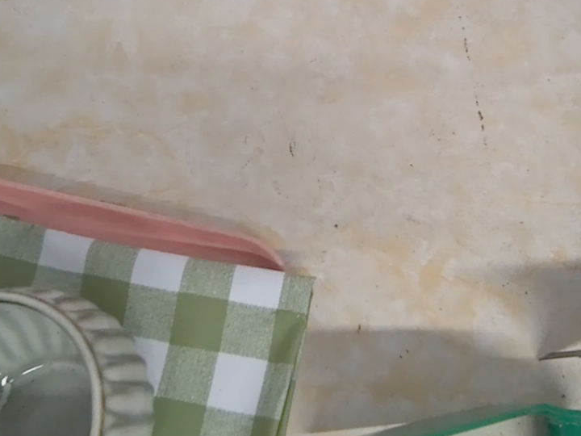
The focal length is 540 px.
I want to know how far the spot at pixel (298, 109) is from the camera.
approx. 33.0 cm

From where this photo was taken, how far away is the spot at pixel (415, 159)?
approx. 32.4 cm

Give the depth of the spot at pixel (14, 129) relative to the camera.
approx. 31.5 cm

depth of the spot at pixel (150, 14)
approx. 34.5 cm

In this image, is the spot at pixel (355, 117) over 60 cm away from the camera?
no

